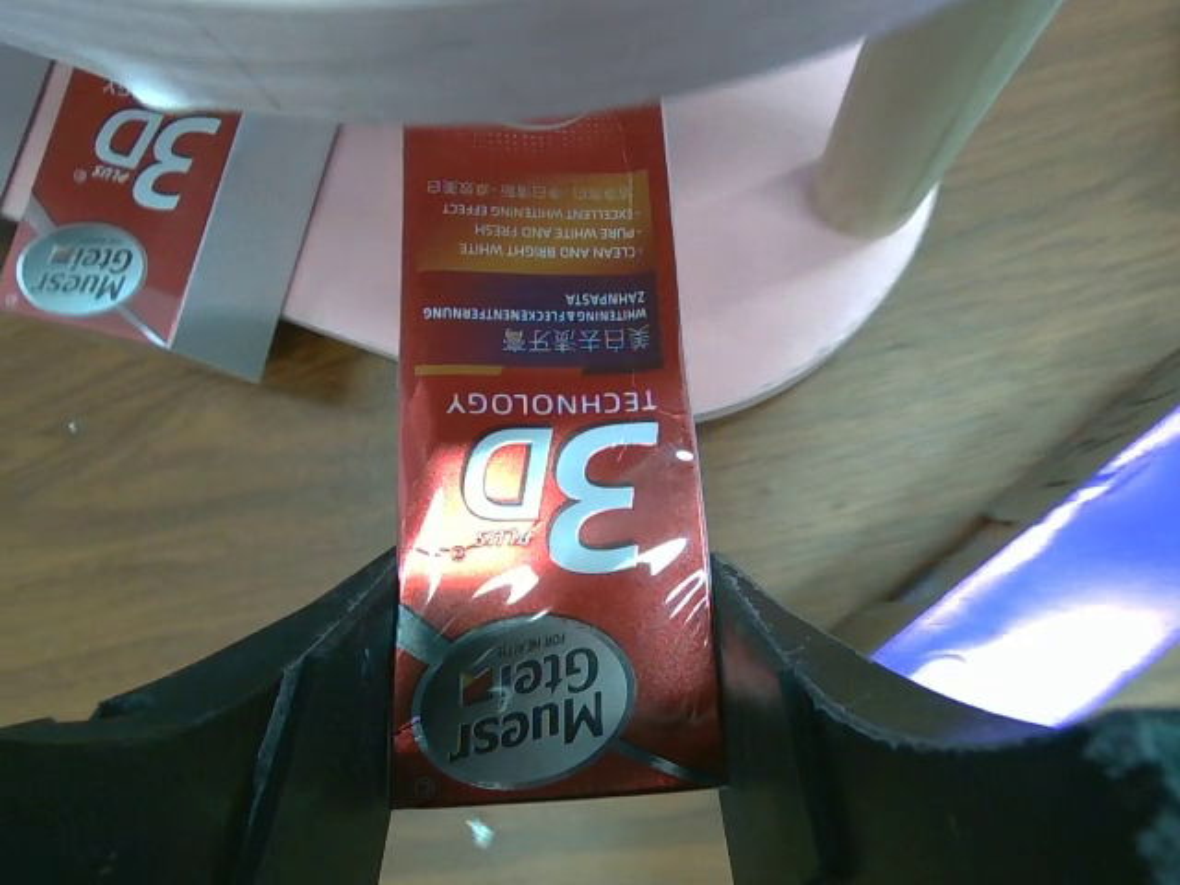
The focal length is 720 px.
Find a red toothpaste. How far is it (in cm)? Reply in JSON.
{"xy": [555, 673], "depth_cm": 11.5}
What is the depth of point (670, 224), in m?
0.144
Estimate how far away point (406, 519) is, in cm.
12.1
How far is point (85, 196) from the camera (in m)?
0.193
